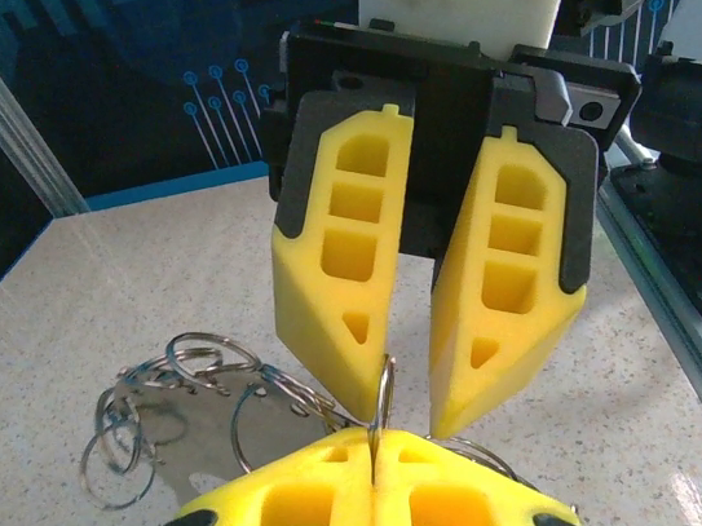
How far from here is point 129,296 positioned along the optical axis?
21.76 inches

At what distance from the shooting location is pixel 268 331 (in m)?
0.454

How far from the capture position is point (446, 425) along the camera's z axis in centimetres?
9.3

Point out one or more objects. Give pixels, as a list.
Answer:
- keyring (383, 381)

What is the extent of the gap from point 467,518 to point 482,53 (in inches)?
4.46

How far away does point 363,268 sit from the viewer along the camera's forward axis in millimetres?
106

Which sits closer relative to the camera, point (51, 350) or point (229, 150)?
point (51, 350)

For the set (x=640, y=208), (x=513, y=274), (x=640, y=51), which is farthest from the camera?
(x=640, y=51)

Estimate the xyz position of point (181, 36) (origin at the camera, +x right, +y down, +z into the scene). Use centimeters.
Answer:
(-21.5, -28.8, 65.1)

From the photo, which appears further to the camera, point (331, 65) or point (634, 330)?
point (634, 330)

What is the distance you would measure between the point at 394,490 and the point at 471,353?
0.035 m

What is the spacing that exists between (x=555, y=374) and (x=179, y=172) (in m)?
0.629

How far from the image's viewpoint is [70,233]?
707mm

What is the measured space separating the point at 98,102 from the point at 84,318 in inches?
13.19

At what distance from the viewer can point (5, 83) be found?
0.698 m

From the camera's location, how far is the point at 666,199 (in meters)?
0.394

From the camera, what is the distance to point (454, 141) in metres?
0.137

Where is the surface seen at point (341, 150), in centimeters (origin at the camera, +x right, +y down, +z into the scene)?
(-0.2, -2.5, 11.1)
